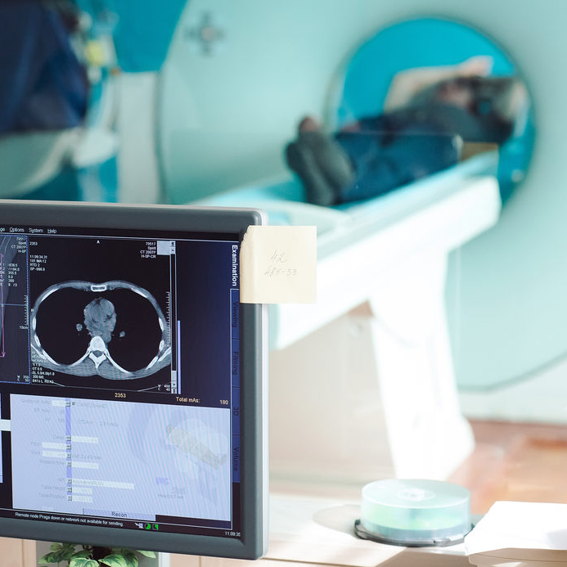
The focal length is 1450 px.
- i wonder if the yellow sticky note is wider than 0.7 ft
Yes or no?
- no
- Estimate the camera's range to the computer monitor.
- The camera is 5.0 ft from the computer monitor.
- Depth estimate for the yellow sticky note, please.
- The yellow sticky note sits about 4.8 ft away.
